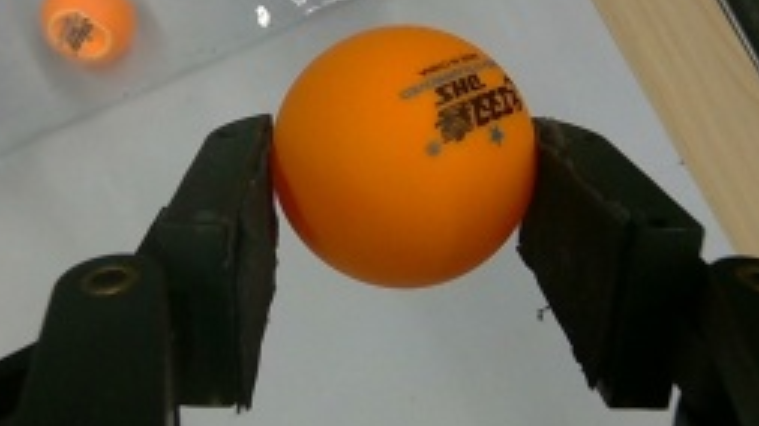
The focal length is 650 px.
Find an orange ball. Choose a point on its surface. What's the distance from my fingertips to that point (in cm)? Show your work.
Where the fingertips would meet: at (398, 169), depth ≈ 11.2 cm
Orange ball: at (88, 10), depth ≈ 27.8 cm
Forward = object depth - fingertip depth = 27.8 - 11.2 = 16.6 cm
Right of the fingertips ≈ -11.9 cm
Down from the fingertips ≈ -5.8 cm
Distance = sqrt(forward^2 + right^2 + down^2) = sqrt(16.6^2 + (-11.9)^2 + (-5.8)^2) = 21.2 cm
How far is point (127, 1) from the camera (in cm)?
29.5
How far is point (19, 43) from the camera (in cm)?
30.7
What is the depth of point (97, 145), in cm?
30.6
